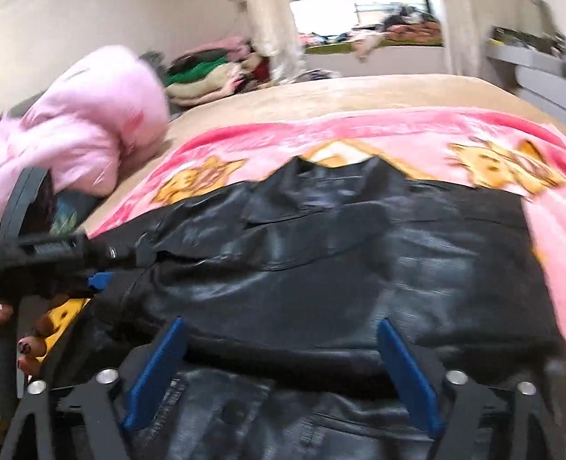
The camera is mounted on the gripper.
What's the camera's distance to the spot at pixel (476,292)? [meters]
0.142 meters.
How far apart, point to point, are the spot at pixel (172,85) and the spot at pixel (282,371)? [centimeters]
225.4 centimeters.
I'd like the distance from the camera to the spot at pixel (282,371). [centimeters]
16.6 centimeters.
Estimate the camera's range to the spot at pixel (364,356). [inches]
5.6 inches.
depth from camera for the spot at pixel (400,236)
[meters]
0.210 meters.
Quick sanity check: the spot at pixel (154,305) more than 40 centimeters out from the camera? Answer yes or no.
No.
